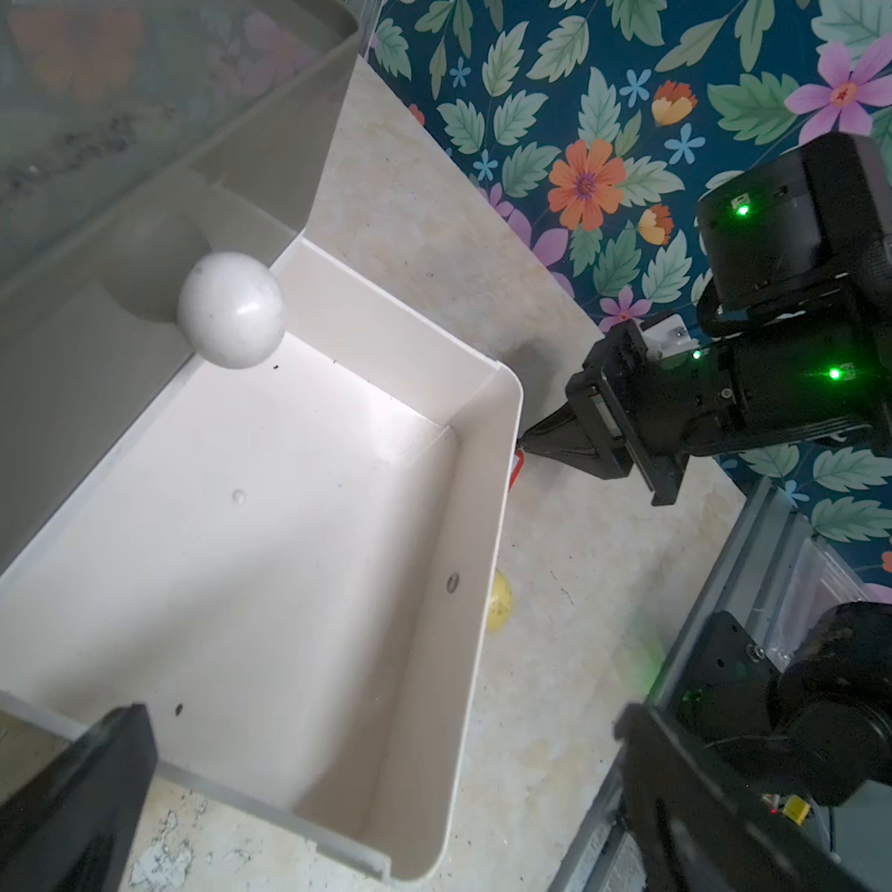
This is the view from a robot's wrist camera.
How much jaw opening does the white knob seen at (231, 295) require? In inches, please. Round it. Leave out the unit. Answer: 1
